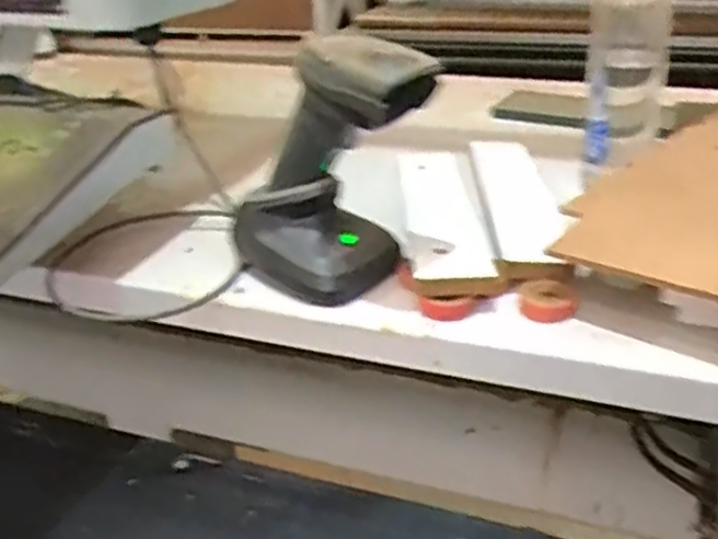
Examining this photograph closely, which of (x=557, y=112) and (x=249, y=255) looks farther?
(x=557, y=112)

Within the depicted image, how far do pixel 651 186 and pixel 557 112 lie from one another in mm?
355

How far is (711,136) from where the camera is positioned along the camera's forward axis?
64.5cm

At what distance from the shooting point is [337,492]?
1.750 feet

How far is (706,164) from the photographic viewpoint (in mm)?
583

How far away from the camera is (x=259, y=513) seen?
0.54 meters

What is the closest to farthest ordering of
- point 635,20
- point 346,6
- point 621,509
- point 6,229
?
point 6,229 → point 635,20 → point 621,509 → point 346,6

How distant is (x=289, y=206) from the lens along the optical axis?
1.761 feet

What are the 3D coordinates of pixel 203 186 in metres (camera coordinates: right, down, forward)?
(-0.154, -0.082, 0.768)

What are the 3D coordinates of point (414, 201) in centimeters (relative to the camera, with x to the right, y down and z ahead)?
(4.4, -5.4, 61.1)

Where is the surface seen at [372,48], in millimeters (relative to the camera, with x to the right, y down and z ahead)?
(8, -132, 462)

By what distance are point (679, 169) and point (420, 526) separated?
324 mm

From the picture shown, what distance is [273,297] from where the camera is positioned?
553 millimetres

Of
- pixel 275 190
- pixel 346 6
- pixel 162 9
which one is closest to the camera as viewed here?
pixel 275 190

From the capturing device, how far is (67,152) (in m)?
0.54

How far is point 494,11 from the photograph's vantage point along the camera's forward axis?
80.33 inches

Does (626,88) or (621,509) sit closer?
(626,88)

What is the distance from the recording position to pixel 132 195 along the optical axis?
65.9cm

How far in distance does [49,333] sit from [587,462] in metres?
0.63

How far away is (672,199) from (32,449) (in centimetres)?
52.2

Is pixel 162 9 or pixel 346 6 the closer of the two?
pixel 162 9

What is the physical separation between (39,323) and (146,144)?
0.41 meters

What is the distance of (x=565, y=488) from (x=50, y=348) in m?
0.64
